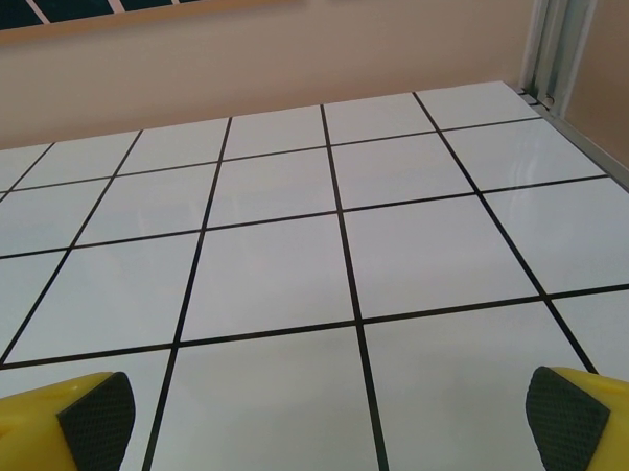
[request] what depth is the surface at (315, 169) at
Answer in cm. Number only.
[reply] 34.8
[request] Could you estimate how far the surface at (592, 282) is from the camera in cm? Number only.
[reply] 22.1
[request] I'd like the distance from the camera to the surface at (272, 445). Answer in cm. Number only.
[reply] 17.6
[request] Range to the surface at (377, 76) in cm? Number only.
[reply] 45.2
[request] Which object, the surface at (177, 27) or the surface at (142, 445), has more distance to the camera?
[reply] surface at (177, 27)
